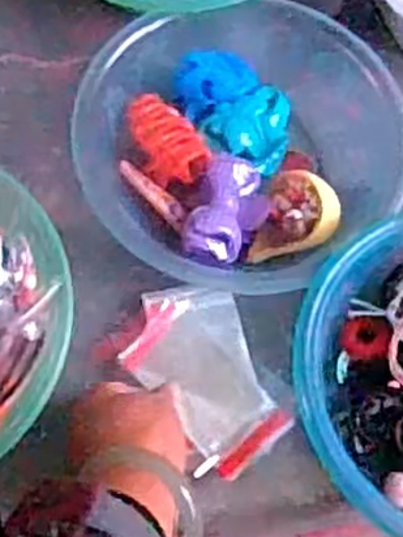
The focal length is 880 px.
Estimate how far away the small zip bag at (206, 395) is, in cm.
60.6
